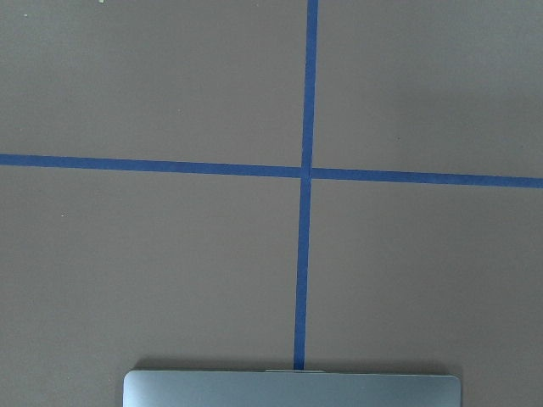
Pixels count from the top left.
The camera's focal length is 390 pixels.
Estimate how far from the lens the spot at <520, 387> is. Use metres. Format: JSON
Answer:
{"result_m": 0.377}
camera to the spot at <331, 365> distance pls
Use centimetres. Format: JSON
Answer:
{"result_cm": 37.2}
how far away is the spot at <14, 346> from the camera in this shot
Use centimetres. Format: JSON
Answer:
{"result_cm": 36.3}
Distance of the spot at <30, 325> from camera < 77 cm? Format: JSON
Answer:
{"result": true}
